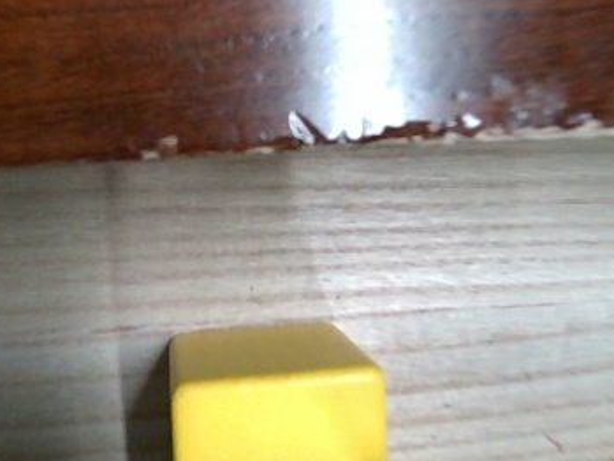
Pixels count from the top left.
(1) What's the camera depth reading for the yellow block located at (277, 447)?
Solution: roughly 6.1 inches
